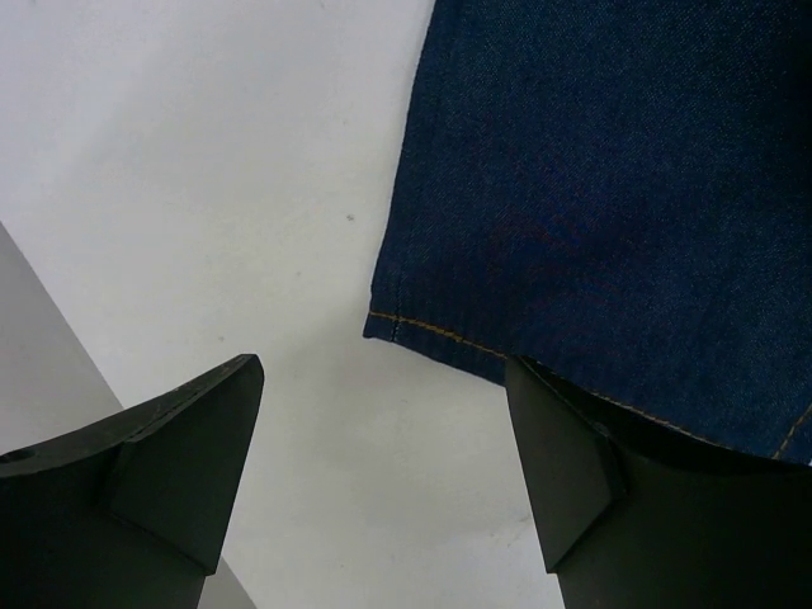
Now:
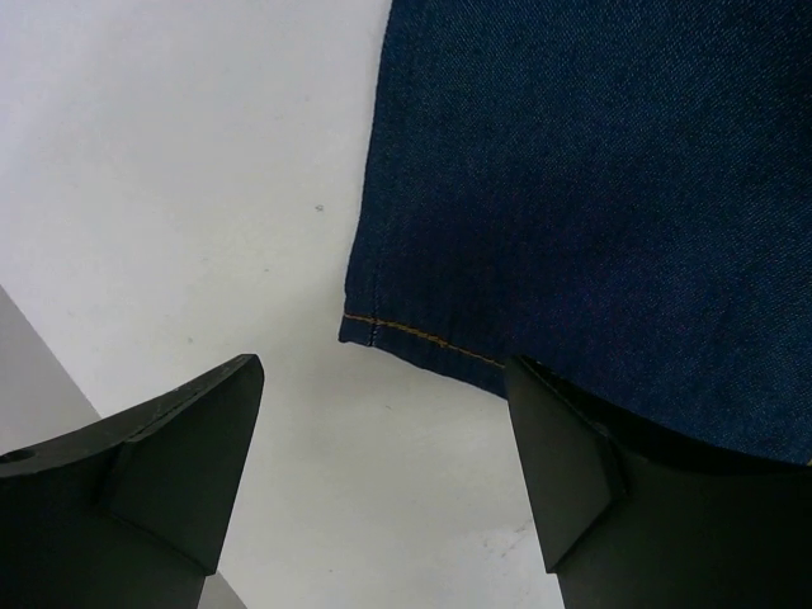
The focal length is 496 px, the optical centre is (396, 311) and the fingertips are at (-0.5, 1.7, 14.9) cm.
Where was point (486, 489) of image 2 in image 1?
[494, 480]
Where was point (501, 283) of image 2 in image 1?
[511, 283]
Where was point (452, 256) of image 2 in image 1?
[469, 260]
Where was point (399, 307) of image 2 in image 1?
[420, 305]
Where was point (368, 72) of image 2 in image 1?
[400, 101]
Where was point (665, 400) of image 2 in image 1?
[656, 389]
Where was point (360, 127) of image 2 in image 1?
[390, 147]
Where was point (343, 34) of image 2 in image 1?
[380, 68]
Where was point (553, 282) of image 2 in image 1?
[557, 283]
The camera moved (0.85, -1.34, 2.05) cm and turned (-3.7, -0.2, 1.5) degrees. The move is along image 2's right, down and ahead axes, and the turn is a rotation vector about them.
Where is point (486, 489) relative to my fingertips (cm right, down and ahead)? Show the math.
Match in image 1: (494, 480)
Lens distortion: small
Corrected for the turn = (494, 480) rotated by (3.7, 0.2, -1.5) degrees = (498, 443)
Parallax in y = 443 - 489 = -46 px
Pixels from centre = 443 - 311 = 132 px
Depth = (focal length × move down - pixels from centre × move ahead) / parallax = (496 × (-1.34) - 132 × 2.05) / (-46) = (-664.64 - 270.6) / (-46) = -935.24 / (-46) = 20.3 cm
Right of the camera = (x - centre x) × depth / focal length = (486 - 396) × 20.3 / 496 = 3.7 cm
Down from the camera = (y - centre y) × depth / focal length = (489 - 311) × 20.3 / 496 = 7.3 cm
From the fingertips = (right, down, depth) - fingertips = (3.7, 7.3, 20.3) - (-0.5, 1.7, 14.9) = (4.2, 5.6, 5.4) cm
Between the fingers? no
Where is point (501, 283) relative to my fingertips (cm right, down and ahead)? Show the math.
Match in image 1: (511, 283)
Lens distortion: small
Corrected for the turn = (511, 283) rotated by (3.7, 0.2, -1.5) degrees = (512, 248)
Parallax in y = 248 - 283 = -35 px
Pixels from centre = 248 - 311 = -63 px
Depth = (focal length × move down - pixels from centre × move ahead) / parallax = (496 × (-1.34) - (-63) × 2.05) / (-35) = (-664.64 - (-129.15)) / (-35) = -535.49 / (-35) = 15.3 cm
Right of the camera = (x - centre x) × depth / focal length = (501 - 396) × 15.3 / 496 = 3.2 cm
Down from the camera = (y - centre y) × depth / focal length = (283 - 311) × 15.3 / 496 = -0.9 cm
From the fingertips = (right, down, depth) - fingertips = (3.2, -0.9, 15.3) - (-0.5, 1.7, 14.9) = (3.7, -2.6, 0.4) cm
Between the fingers? no
